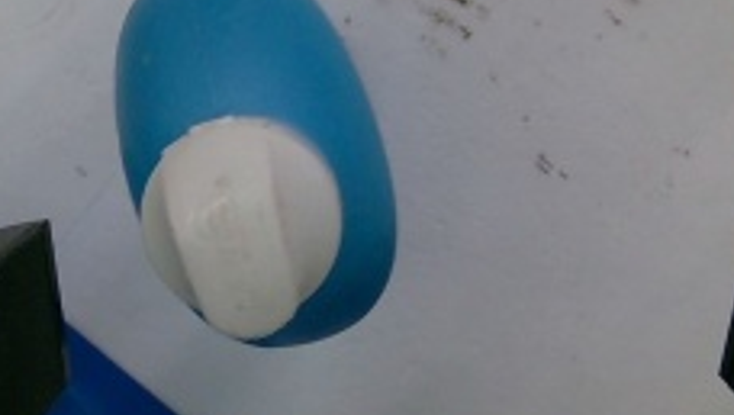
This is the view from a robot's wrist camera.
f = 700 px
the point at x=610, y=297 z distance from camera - 31.7cm
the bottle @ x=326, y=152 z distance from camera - 12.6cm
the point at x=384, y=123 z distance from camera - 29.9cm
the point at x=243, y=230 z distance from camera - 10.7cm
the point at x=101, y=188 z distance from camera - 29.9cm
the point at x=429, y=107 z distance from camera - 29.8cm
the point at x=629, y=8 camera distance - 29.3cm
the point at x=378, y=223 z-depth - 14.1cm
